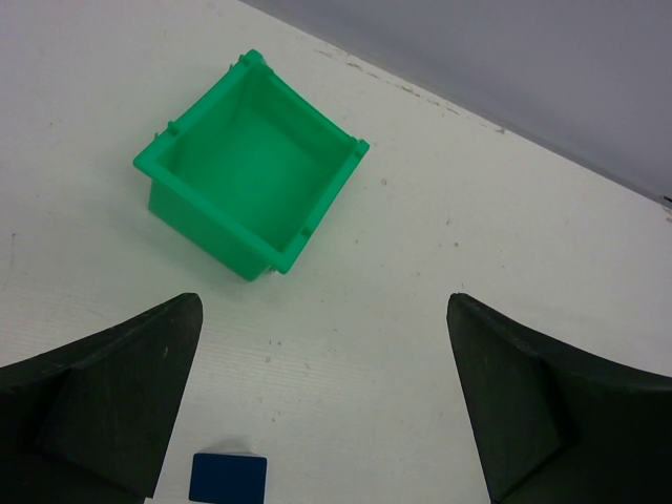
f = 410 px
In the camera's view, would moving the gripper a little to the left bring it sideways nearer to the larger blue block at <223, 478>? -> yes
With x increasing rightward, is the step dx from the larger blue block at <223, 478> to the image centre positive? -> yes
